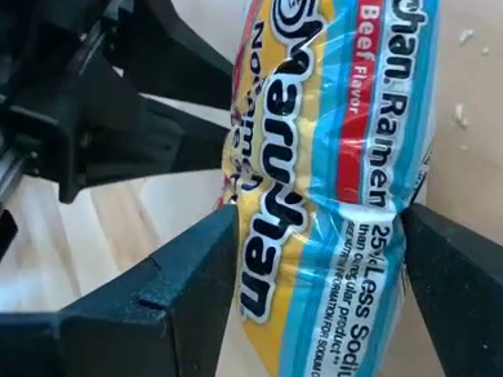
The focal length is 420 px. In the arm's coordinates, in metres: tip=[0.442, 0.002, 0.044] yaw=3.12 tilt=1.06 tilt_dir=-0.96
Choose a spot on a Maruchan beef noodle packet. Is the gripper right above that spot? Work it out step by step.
Maruchan beef noodle packet: at (328, 145)
Spot straight below the gripper: (330, 229)
Offset right in the picture ≈ 0.015 m
Offset up in the picture ≈ 0.013 m
Picture right, in the arm's axes = (cos(yaw), sin(yaw)) = (cos(3.12), sin(3.12)) = (-1.000, 0.022)
Picture up, in the arm's axes = (-sin(yaw), cos(yaw)) = (-0.022, -1.000)
Move = offset right × picture right + offset up × picture up = 0.015 × (-1.000, 0.022) + 0.013 × (-0.022, -1.000) = (-0.015, -0.013) m
Goal = tip + move = (0.442, 0.002) + (-0.015, -0.013) = (0.427, -0.011) m
Distance to move = √((-0.015)² + (-0.013)²) = 0.01985 m
Lined up (within 0.02 m)? 0.01985 < 0.02, so yes
